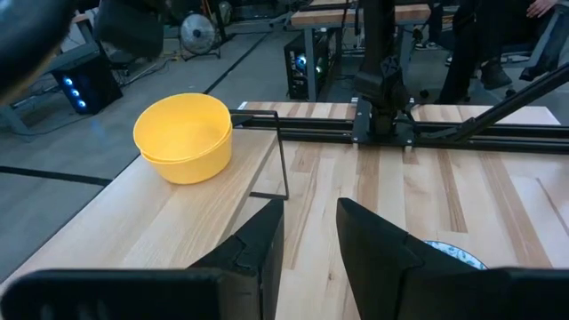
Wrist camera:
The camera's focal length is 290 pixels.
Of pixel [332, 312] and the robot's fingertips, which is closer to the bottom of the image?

Pixel [332, 312] is nearer the bottom of the image than the robot's fingertips.

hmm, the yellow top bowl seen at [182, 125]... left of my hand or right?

Left.

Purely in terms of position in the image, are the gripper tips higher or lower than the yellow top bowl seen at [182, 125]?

The gripper tips are lower in the image.

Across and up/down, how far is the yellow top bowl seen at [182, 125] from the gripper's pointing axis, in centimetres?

Go 15.2 centimetres to the left and 3.0 centimetres down.

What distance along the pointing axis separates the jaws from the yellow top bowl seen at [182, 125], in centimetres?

28.7 centimetres in the pointing direction.

